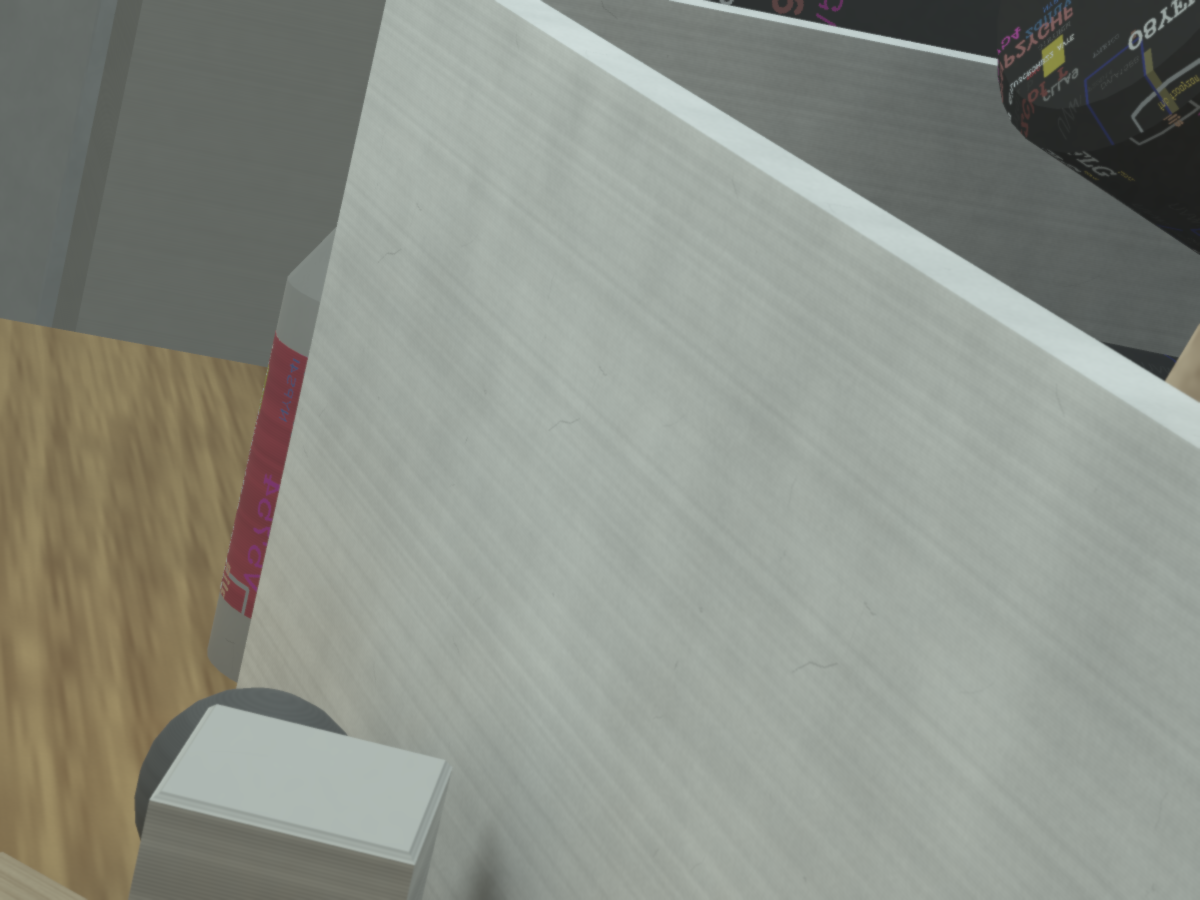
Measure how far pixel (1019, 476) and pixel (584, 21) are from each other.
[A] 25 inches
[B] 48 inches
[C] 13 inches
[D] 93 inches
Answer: [C]
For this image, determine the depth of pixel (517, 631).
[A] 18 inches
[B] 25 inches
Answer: [B]
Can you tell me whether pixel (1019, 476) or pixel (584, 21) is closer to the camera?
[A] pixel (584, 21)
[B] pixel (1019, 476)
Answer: [B]
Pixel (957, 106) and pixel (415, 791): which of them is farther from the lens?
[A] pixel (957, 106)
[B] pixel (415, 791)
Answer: [A]
